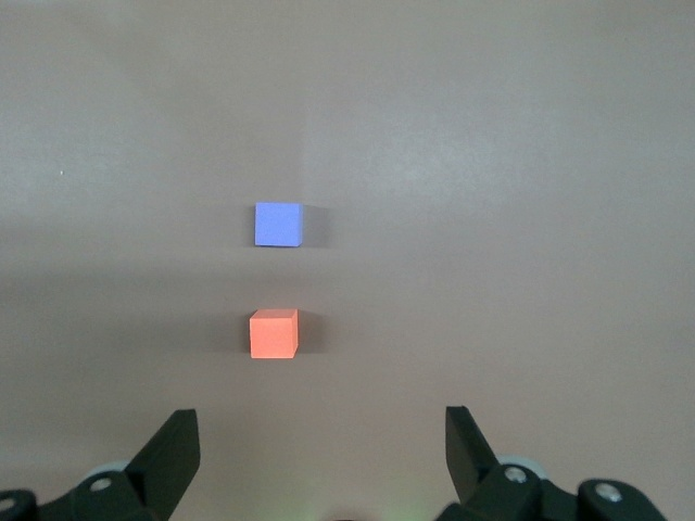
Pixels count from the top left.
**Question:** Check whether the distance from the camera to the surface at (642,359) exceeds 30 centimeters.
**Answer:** Yes

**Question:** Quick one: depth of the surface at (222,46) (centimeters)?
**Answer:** 62.0 centimeters

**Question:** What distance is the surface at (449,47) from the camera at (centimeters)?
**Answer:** 61.5 centimeters

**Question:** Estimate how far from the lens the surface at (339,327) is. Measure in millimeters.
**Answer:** 672 millimeters

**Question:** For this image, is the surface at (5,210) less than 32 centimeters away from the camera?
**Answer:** No

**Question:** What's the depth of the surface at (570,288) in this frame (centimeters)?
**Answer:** 65.7 centimeters

